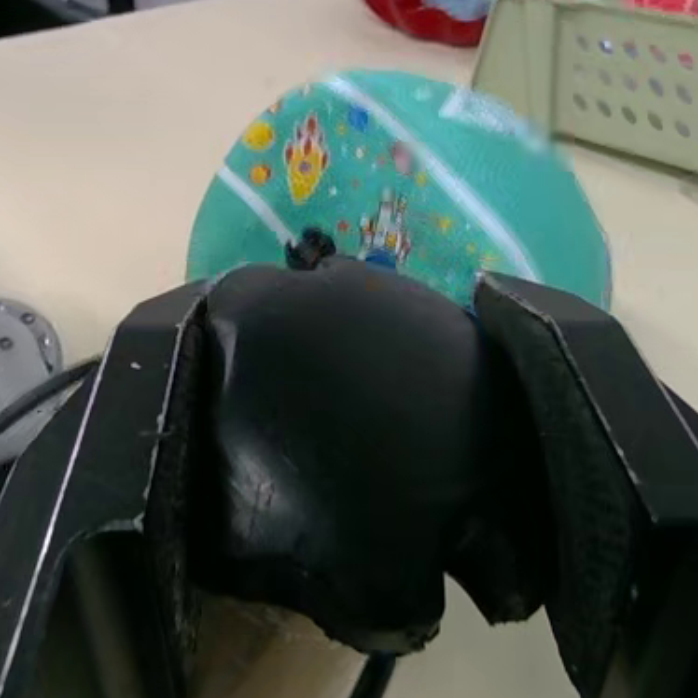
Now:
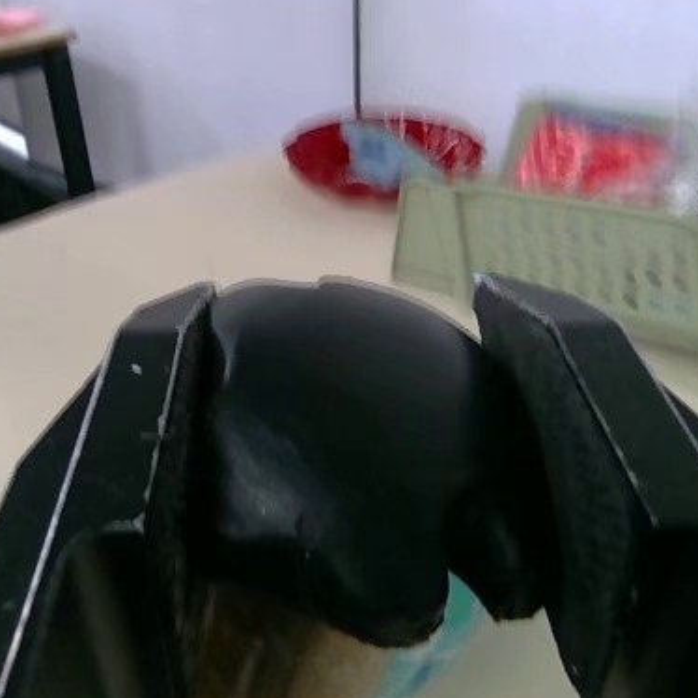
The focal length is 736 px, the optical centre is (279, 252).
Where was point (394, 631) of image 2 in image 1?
on the gripper
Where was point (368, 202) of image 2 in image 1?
[443, 34]
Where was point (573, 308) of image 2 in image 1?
on the gripper
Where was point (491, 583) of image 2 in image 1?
on the gripper
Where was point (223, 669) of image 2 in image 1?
moved
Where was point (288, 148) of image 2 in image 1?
out of view
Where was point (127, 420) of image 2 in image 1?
on the gripper
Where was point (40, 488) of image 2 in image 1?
on the gripper
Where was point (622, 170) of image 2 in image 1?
out of view
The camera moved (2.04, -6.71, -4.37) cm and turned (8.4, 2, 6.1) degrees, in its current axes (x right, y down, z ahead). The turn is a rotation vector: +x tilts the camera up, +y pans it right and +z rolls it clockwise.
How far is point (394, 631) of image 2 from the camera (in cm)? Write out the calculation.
In image 1: it moves with the camera, so can't triangulate
Depth by eye ~ 6.3 cm
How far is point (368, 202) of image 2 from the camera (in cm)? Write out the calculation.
In image 1: (443, 34)
Lens distortion: small
With the camera's turn undone = (443, 34) rotated by (-8.4, -2, -6.1) degrees = (394, 134)
Parallax in y = 134 - 202 = -68 px
Pixels from centre = 134 - 252 = -118 px
Depth = (focal length * move down - pixels from centre * move ahead) / parallax = (736 * (-6.71) - (-118) * (-4.37)) / (-68) = (-4938.56 - 515.66) / (-68) = -5454.22 / (-68) = 80.2 cm
